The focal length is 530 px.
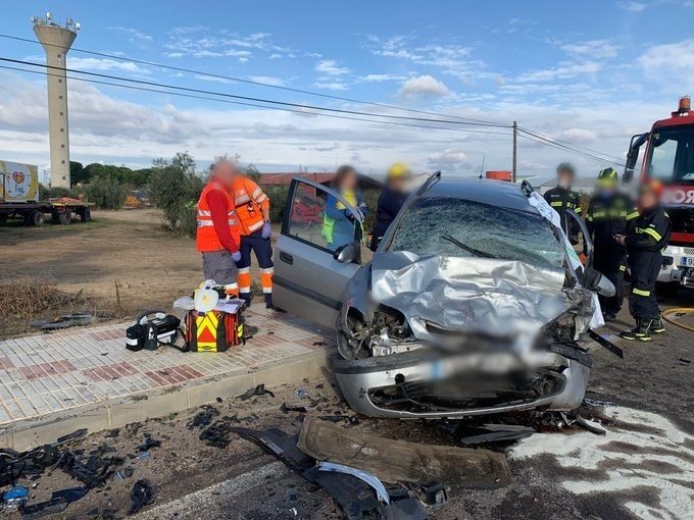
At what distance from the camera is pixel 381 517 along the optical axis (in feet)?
9.36

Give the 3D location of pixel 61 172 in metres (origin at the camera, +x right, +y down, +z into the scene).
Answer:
(-36.48, -11.16, 68.31)

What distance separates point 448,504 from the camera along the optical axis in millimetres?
3078

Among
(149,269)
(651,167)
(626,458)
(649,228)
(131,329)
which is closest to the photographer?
(626,458)

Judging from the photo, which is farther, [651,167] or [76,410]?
[651,167]

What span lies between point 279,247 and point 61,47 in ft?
251

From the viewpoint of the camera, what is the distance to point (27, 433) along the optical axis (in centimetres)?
369

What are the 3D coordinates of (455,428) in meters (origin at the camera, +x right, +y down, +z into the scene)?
(0.83, 1.29, 4.08)

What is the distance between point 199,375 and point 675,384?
4.54 m

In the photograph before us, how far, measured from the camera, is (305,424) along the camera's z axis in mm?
3879

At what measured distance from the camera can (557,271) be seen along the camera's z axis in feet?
13.7

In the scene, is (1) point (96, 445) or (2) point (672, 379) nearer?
(1) point (96, 445)

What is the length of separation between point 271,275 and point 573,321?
3.79 metres

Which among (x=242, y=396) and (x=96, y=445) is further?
(x=242, y=396)

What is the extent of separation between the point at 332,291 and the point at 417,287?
1461mm

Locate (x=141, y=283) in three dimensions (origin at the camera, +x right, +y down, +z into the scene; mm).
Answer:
(-4075, 475, 10586)

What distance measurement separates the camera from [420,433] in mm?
4027

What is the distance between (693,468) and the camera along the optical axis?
3.51 metres

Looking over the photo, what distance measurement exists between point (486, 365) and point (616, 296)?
214 inches

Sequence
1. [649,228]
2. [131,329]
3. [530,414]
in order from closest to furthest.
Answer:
[530,414]
[131,329]
[649,228]

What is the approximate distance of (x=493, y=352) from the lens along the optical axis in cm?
331

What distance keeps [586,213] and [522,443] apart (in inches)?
238

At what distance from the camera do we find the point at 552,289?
159 inches
